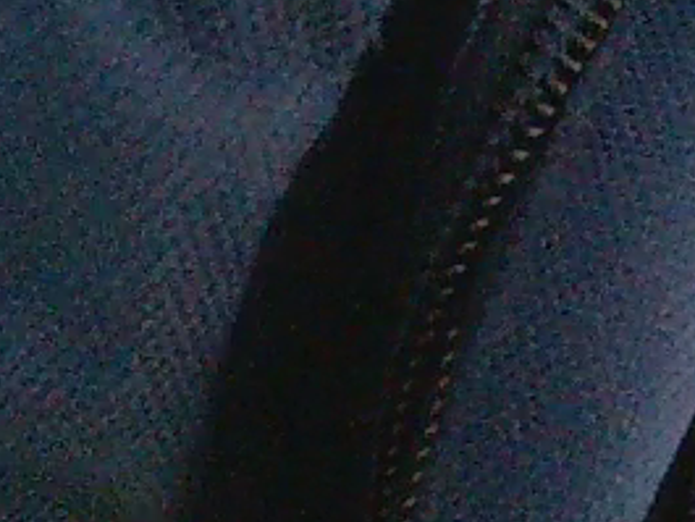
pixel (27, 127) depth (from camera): 6.8 cm
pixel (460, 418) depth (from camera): 6.6 cm
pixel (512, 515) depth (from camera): 6.3 cm
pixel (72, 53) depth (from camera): 6.7 cm
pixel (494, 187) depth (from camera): 6.8 cm
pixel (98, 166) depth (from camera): 6.9 cm
